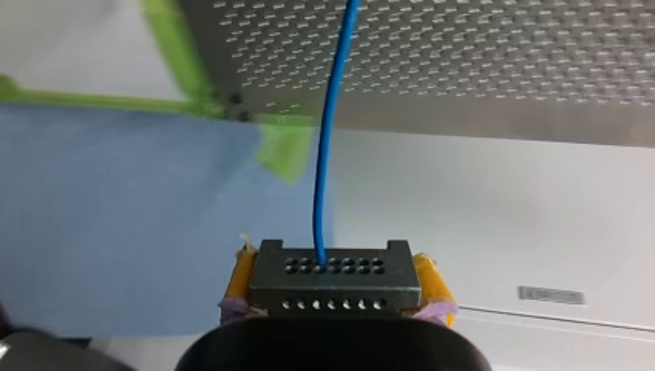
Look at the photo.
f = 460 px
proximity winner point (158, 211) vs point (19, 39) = Point (19, 39)
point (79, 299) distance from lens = 893 millimeters
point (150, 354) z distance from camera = 1092 millimeters
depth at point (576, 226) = 963 millimeters
